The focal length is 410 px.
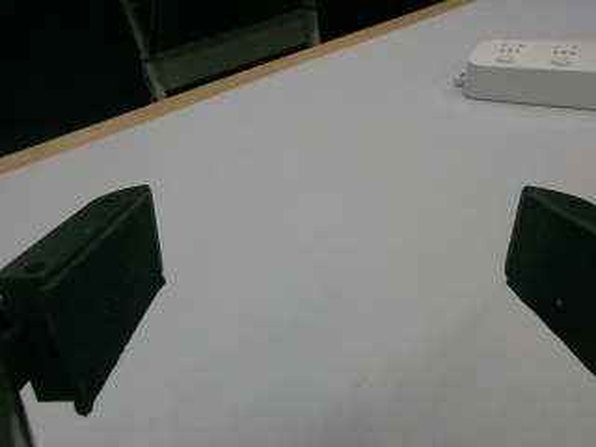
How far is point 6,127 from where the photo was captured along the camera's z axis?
1.457m

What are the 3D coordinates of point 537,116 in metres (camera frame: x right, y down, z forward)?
(0.201, -0.090, 0.334)

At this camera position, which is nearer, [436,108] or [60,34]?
[436,108]

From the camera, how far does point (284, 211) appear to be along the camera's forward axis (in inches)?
11.32

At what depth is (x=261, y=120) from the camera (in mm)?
415

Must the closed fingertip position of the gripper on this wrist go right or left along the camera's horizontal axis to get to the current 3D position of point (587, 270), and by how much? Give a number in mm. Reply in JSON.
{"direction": "right", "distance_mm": 43}

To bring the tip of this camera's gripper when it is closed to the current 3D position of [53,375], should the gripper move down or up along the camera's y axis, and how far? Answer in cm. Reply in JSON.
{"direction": "down", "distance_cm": 2.3}

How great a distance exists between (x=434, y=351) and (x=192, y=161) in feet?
0.882

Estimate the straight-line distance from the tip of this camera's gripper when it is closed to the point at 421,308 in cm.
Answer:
11.5

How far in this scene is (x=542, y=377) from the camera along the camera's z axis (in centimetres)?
16.7

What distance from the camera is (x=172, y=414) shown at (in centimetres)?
18.2

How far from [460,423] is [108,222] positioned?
0.152m

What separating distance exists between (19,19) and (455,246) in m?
1.614

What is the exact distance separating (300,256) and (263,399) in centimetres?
9.2

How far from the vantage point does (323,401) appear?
0.176 meters

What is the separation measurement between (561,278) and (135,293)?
89 millimetres

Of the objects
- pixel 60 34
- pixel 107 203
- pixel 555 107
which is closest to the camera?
pixel 107 203

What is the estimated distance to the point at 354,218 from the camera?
0.269 m

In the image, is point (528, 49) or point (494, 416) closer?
point (494, 416)

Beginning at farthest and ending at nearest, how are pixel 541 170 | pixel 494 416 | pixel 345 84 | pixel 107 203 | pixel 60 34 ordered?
1. pixel 60 34
2. pixel 345 84
3. pixel 541 170
4. pixel 494 416
5. pixel 107 203

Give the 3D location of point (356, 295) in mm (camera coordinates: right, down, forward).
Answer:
(32, 39, 219)

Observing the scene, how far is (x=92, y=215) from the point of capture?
0.083m

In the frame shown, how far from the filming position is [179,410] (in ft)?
0.602

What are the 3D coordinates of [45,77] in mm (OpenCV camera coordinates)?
(-887, -514, 1427)

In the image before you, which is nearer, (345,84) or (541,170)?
(541,170)

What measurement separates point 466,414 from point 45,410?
0.192 m

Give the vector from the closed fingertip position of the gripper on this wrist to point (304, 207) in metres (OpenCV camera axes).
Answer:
(-0.007, -0.013, 0.176)
